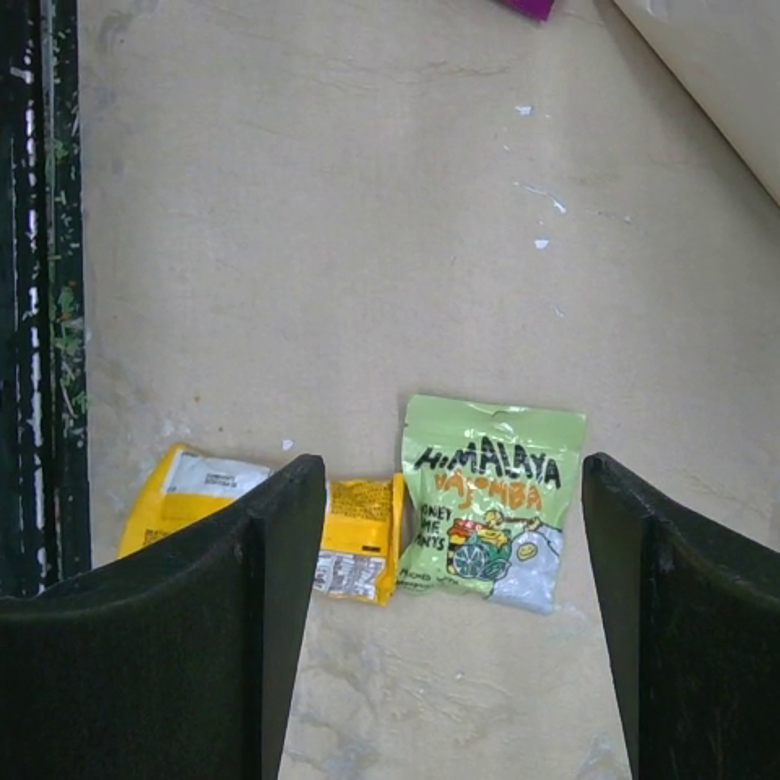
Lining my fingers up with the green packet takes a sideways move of sixteen millimetres right.
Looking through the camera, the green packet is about three hundred fourteen millimetres away.
